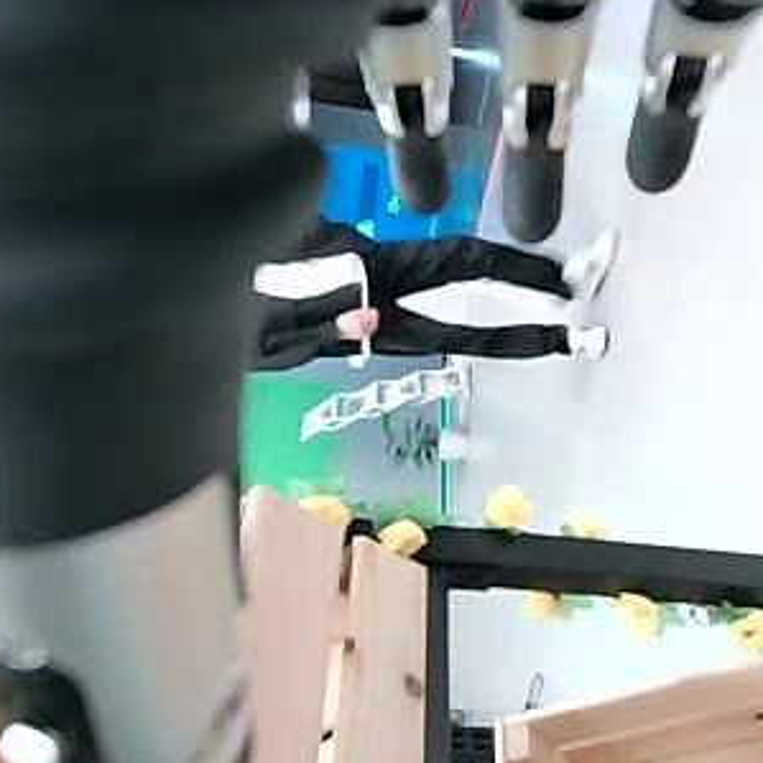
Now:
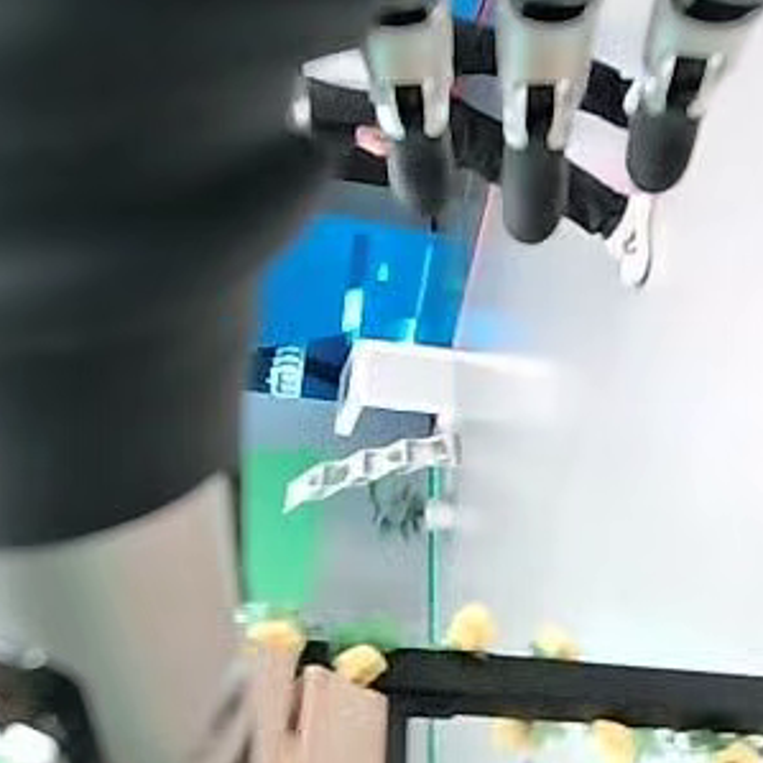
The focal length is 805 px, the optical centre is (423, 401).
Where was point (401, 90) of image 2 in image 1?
on the gripper
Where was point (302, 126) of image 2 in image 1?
on the gripper
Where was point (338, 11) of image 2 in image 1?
on the gripper
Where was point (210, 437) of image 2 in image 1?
on the gripper
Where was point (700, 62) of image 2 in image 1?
on the gripper
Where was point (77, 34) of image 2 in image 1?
on the gripper
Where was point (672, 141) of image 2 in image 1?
on the gripper
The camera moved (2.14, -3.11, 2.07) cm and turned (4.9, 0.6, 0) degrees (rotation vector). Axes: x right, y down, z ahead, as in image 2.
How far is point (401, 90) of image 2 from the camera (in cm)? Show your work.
In image 1: it moves with the camera, so can't triangulate
Depth ≈ 16.2 cm
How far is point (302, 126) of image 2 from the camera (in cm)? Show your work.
In image 1: it moves with the camera, so can't triangulate
Depth ≈ 8.0 cm
